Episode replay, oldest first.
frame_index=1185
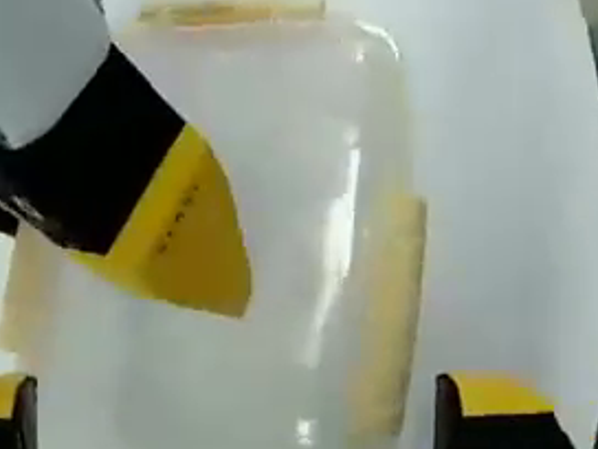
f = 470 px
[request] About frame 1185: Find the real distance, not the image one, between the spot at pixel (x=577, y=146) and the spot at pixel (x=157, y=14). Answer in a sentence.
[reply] Between the spot at pixel (x=577, y=146) and the spot at pixel (x=157, y=14), the distance is 224 mm.
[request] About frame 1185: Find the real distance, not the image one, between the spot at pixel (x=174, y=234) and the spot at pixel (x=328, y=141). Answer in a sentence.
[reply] distance from the spot at pixel (x=174, y=234) to the spot at pixel (x=328, y=141) is roughly 135 mm
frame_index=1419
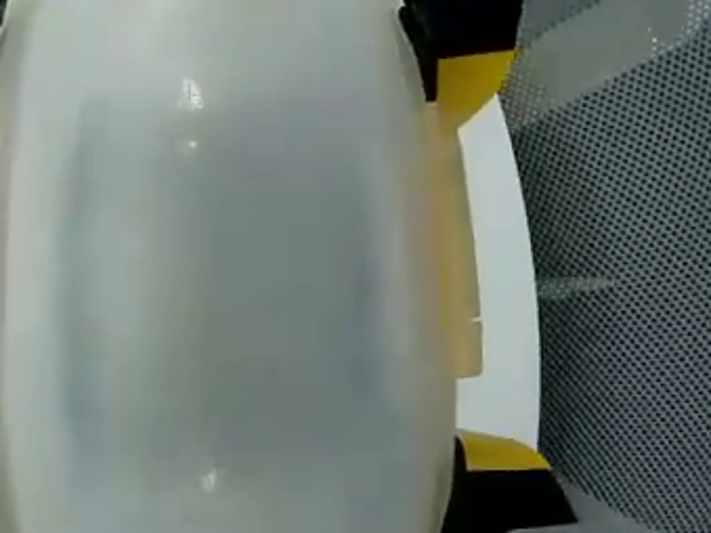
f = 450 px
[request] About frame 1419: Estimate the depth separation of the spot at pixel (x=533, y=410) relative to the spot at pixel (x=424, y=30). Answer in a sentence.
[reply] The additional distance from the camera to the spot at pixel (x=533, y=410), beyond the spot at pixel (x=424, y=30), is 99 mm.
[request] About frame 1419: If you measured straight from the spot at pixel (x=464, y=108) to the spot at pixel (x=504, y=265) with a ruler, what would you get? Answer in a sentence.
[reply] Between the spot at pixel (x=464, y=108) and the spot at pixel (x=504, y=265), the distance is 99 mm.
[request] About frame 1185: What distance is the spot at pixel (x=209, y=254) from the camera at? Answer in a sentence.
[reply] Along the camera's viewing axis, the spot at pixel (x=209, y=254) is 81 mm out.
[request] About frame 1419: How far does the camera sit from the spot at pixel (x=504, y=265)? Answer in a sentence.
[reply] The spot at pixel (x=504, y=265) appears at a camera distance of 188 mm.
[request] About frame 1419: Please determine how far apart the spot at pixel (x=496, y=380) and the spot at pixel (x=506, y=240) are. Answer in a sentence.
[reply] distance from the spot at pixel (x=496, y=380) to the spot at pixel (x=506, y=240) is roughly 60 mm
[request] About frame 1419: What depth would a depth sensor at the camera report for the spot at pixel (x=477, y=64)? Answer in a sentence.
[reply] The distance from the camera to the spot at pixel (x=477, y=64) is 93 mm.
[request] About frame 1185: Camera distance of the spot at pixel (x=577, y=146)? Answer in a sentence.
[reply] Along the camera's viewing axis, the spot at pixel (x=577, y=146) is 177 mm out.
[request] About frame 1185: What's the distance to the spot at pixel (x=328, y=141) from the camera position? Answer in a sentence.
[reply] As far as I can tell, the spot at pixel (x=328, y=141) is 197 mm from the camera.
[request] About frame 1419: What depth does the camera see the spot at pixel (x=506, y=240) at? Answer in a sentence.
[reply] The spot at pixel (x=506, y=240) lies at roughly 190 mm from the camera.
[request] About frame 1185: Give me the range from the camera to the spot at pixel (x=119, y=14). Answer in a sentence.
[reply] The spot at pixel (x=119, y=14) lies at roughly 235 mm from the camera.
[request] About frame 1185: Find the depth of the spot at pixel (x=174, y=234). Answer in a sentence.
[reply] The photo places the spot at pixel (x=174, y=234) at a depth of 72 mm.
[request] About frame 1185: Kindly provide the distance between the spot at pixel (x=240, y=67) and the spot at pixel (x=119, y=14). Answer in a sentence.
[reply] The actual distance between the spot at pixel (x=240, y=67) and the spot at pixel (x=119, y=14) is close to 90 mm.
